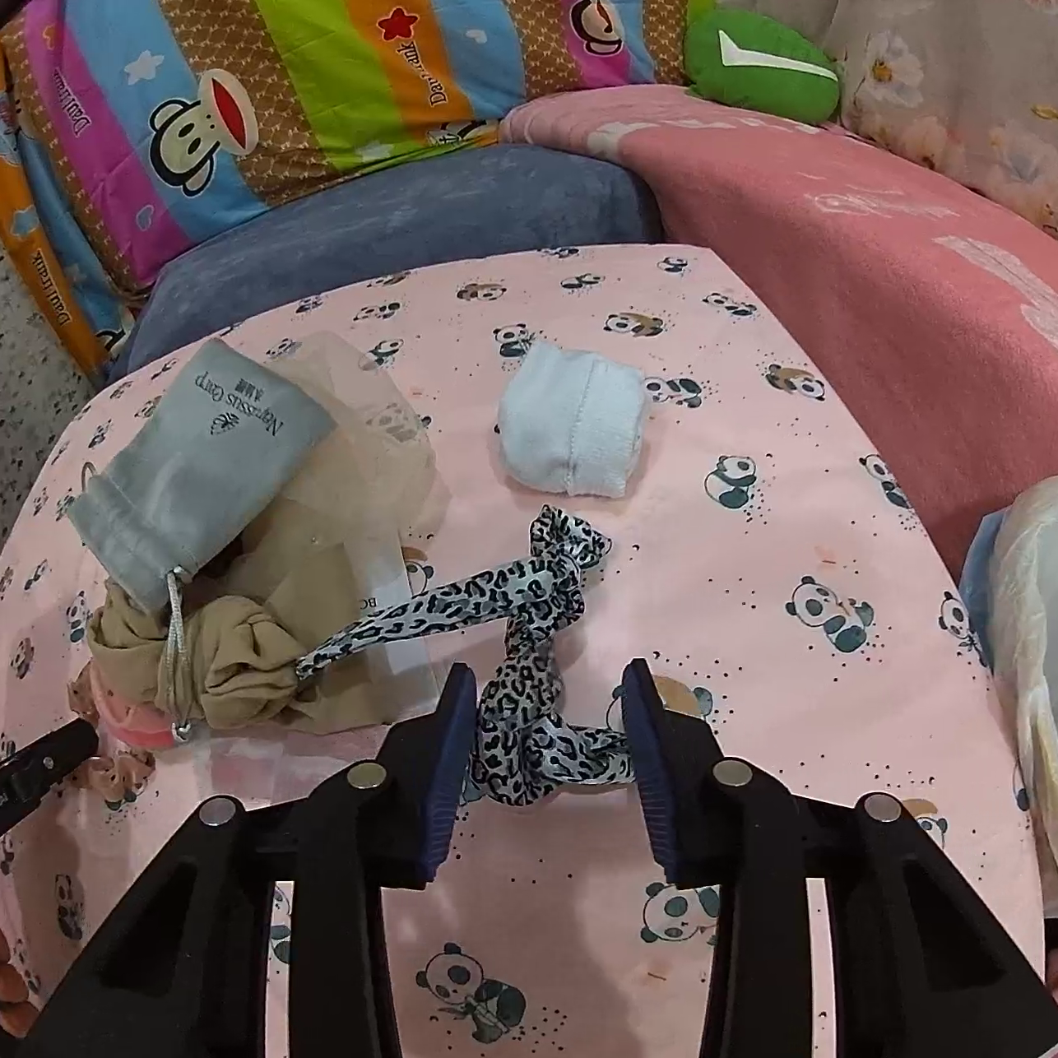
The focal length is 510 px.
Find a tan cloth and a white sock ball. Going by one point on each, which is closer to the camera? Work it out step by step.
Tan cloth: at (236, 651), depth ≈ 12.6 cm
White sock ball: at (572, 427), depth ≈ 18.2 cm
Compare the depths: 12.6 < 18.2
Answer: tan cloth
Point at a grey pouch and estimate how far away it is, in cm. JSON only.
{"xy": [196, 467], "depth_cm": 14.3}
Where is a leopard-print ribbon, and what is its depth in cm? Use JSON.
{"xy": [531, 660], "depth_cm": 14.3}
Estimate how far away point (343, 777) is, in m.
0.074
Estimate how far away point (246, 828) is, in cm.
6.3
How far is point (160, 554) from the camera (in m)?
0.125
